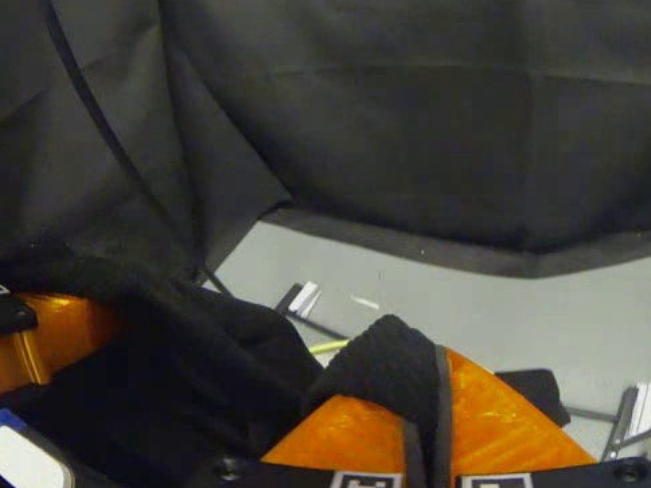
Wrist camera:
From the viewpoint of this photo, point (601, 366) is 74.2 cm away.
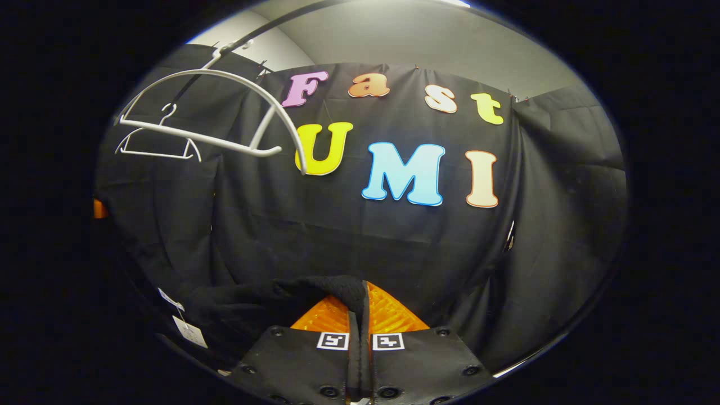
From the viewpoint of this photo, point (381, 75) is 77.5 cm away.
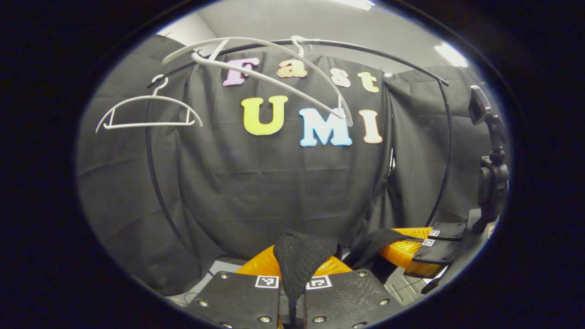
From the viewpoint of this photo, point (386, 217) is 95.0 cm away.
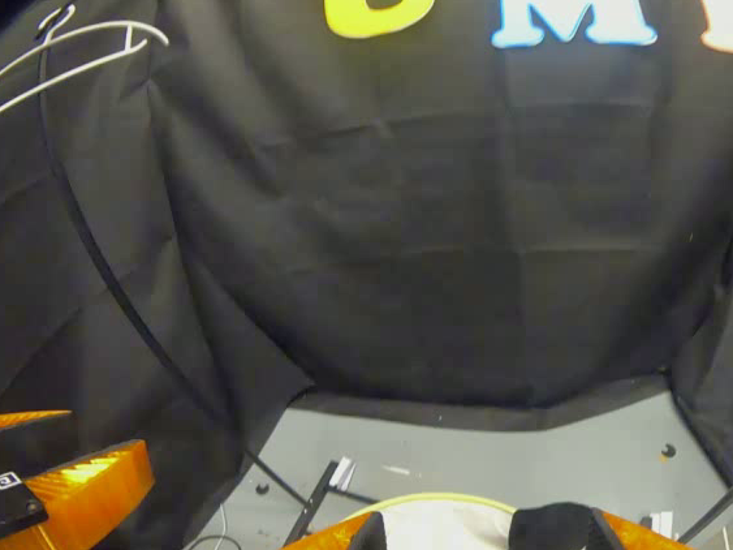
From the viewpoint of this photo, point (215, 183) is 96.1 cm away.
